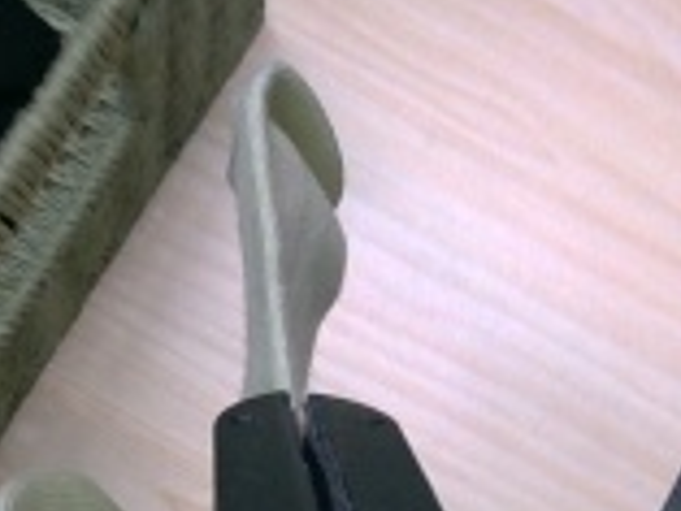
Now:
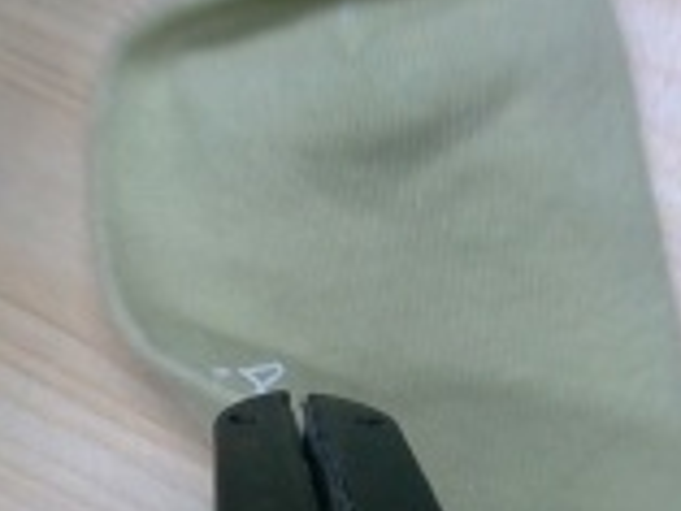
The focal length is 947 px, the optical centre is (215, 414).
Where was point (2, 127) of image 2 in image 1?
[79, 438]
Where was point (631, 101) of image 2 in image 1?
hidden
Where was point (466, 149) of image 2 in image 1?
hidden
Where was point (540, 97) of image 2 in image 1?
hidden
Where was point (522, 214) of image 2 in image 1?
hidden
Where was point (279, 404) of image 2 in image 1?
on the gripper
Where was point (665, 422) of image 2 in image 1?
out of view
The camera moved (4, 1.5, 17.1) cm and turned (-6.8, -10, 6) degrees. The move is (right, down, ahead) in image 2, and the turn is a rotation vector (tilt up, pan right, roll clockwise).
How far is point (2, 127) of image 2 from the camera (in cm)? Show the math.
In image 1: (79, 438)
Lens distortion: small
With the camera's turn undone = (79, 438) rotated by (6.8, 10, -6) degrees = (242, 331)
Disparity in x = 242 - 2 = 240 px
Pixels from centre = 242 - 215 = 27 px
Depth = (focal length · move right - pixels from centre · move ahead) / disparity = (947 · 4 - 27 · 17.1) / 240 = (3788 - 461.7) / 240 = 3326.3 / 240 = 13.9 cm
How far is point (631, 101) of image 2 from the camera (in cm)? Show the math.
In image 1: hidden, so can't triangulate
Estimated depth ≈ 12.4 cm
